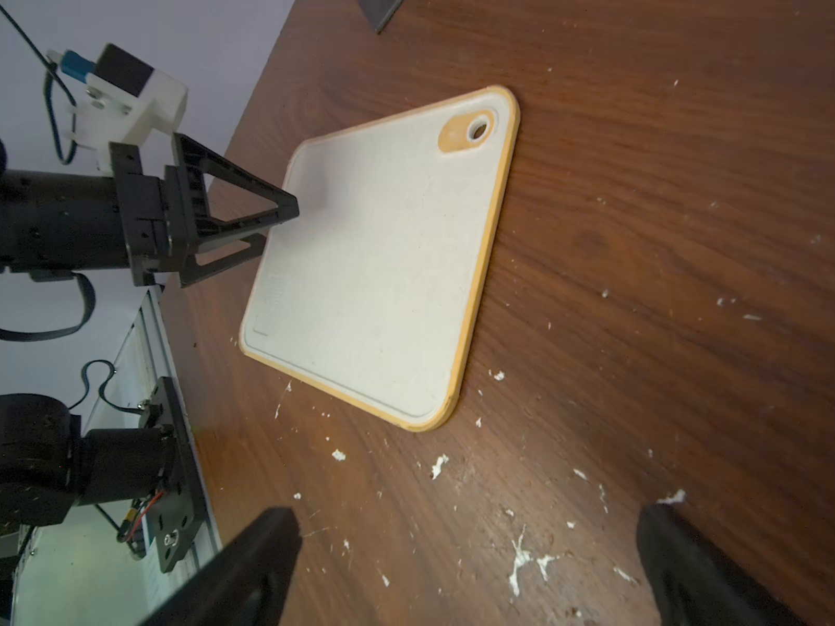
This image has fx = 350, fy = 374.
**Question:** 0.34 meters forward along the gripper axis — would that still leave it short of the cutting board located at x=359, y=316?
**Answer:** nope

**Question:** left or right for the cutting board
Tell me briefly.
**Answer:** My answer: left.

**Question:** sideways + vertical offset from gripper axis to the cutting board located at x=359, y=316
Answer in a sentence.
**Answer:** It's 0.067 meters left and 0.024 meters down in the gripper's frame.

